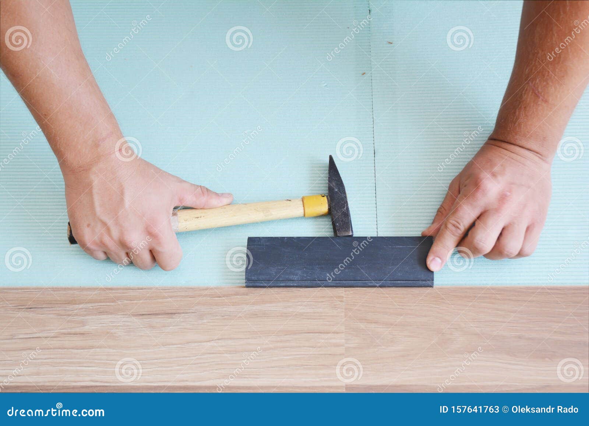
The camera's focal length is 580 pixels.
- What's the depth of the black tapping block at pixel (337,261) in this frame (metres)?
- About 0.589 m.
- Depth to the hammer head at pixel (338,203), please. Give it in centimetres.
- Depth: 61.4 cm.
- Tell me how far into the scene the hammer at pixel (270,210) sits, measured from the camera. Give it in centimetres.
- I'd say 60.6 cm.
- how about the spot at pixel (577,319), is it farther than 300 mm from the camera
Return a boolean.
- true
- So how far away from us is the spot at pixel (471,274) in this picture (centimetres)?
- Roughly 59.9 cm from the viewpoint.
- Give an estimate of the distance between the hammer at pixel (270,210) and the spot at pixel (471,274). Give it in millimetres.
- Somewhere around 218 mm.
